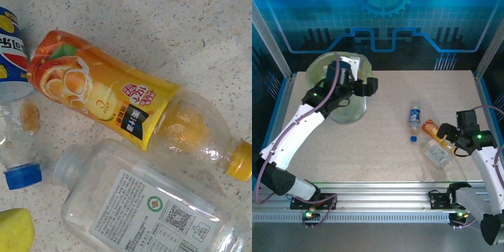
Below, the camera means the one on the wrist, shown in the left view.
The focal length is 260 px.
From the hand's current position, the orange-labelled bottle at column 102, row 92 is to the left.
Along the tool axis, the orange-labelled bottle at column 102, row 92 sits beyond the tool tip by 0.13 m.
